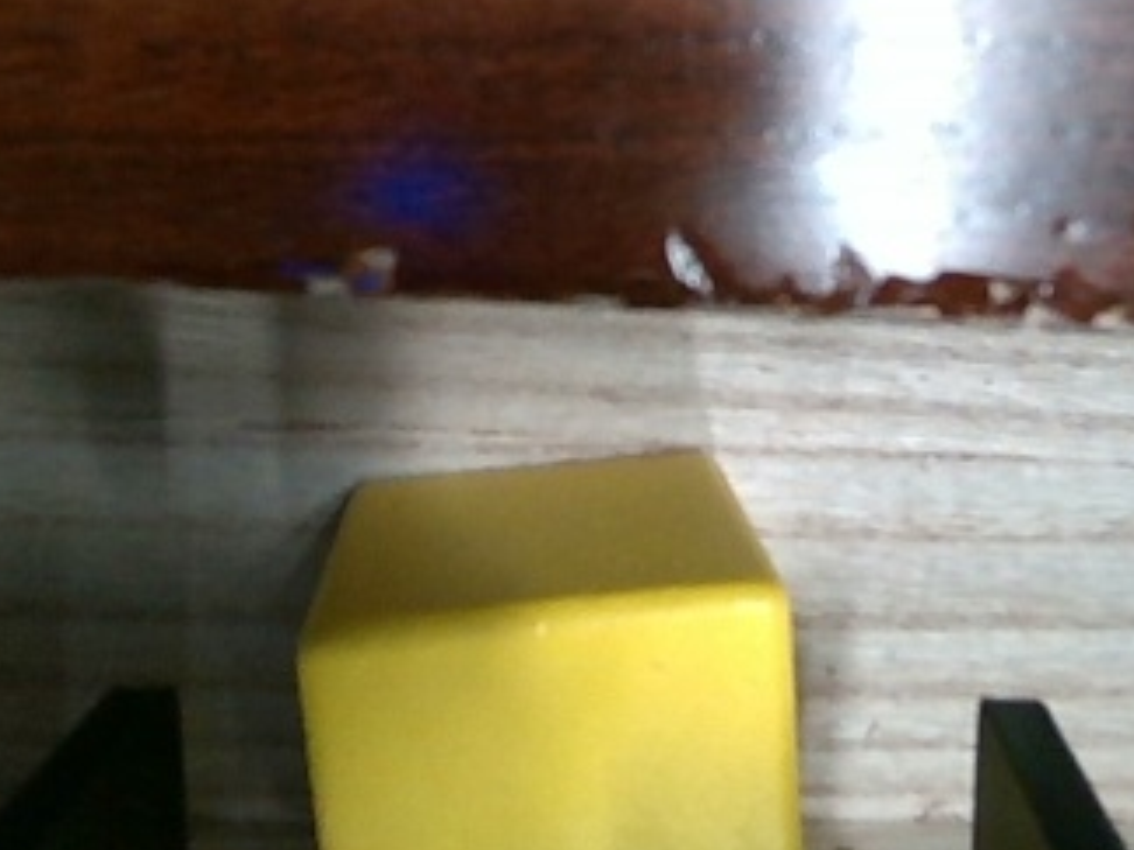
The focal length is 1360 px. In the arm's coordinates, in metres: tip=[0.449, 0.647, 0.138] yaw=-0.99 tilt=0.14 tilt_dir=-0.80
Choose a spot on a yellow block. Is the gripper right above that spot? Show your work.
Yellow block: pixel (558, 753)
Where the gripper would land: (591, 732)
Offset right in the picture: about -0.005 m
Offset up in the picture: about 0.011 m
Picture right, in the arm's axes = (cos(yaw), sin(yaw)) = (cos(-0.99), sin(-0.99)) = (0.549, -0.836)
Picture up, in the arm's axes = (-sin(yaw), cos(yaw)) = (0.836, 0.549)
Move = offset right * picture right + offset up * picture up = -0.005 * (0.549, -0.836) + 0.011 * (0.836, 0.549) = (0.006, 0.010) m
Target = tip + move = (0.449, 0.647) + (0.006, 0.010) = (0.455, 0.657) m
Length of the move = sqrt(0.006^2 + 0.010^2) = 0.012 m
Lined up (within 0.02 m)? 0.012 < 0.02, so yes
